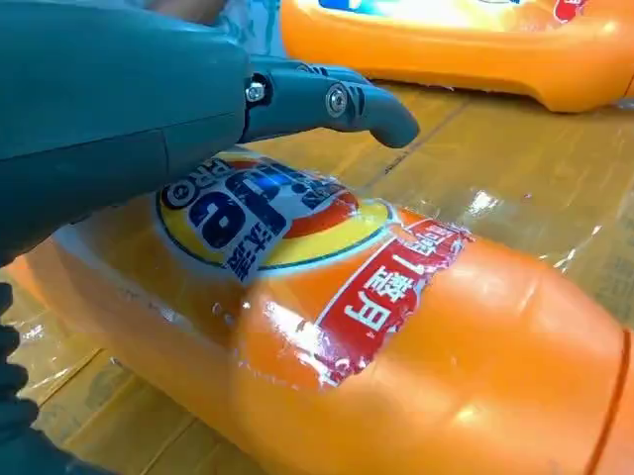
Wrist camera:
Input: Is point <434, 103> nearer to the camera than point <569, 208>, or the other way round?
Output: Point <569, 208>.
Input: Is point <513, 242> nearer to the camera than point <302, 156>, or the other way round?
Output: Point <513, 242>.
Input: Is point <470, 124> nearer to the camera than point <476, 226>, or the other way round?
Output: Point <476, 226>.
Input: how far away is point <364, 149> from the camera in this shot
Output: Roughly 25.1 cm.
